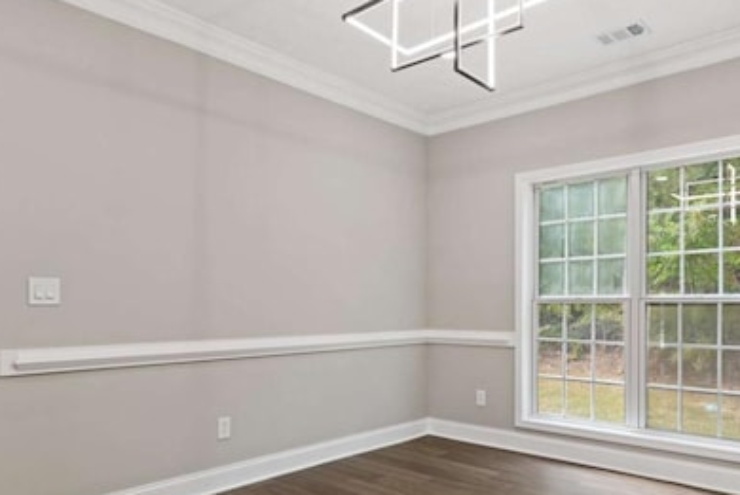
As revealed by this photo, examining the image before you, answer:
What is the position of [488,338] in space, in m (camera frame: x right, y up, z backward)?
(1.00, -0.77, -4.35)

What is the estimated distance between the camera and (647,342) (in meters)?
3.57

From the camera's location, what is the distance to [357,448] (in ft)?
13.4

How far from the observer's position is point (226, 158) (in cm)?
357

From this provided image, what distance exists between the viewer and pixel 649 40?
3427 mm

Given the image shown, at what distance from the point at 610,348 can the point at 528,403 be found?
79 centimetres

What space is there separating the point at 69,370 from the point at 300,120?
86.9 inches

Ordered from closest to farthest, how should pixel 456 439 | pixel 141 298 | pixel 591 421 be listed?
pixel 141 298, pixel 591 421, pixel 456 439

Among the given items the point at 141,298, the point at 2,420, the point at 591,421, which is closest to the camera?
the point at 2,420

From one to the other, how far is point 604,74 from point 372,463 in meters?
3.26

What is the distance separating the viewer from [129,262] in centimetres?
309

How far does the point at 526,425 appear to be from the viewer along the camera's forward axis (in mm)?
4020

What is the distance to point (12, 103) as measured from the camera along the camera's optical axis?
9.19 feet

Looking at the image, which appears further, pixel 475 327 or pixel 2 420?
pixel 475 327

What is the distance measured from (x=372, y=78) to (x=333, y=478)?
2.90 metres

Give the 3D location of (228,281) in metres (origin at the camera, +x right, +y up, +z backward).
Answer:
(-0.89, -0.24, -3.50)

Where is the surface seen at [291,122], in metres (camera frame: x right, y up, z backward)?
(-0.53, 0.85, -3.95)

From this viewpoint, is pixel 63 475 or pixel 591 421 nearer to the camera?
pixel 63 475

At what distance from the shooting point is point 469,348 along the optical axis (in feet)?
14.8

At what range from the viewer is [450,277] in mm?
4709

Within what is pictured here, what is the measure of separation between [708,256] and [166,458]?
364cm

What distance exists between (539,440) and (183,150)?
3.23 metres

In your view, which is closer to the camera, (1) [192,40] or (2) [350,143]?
(1) [192,40]
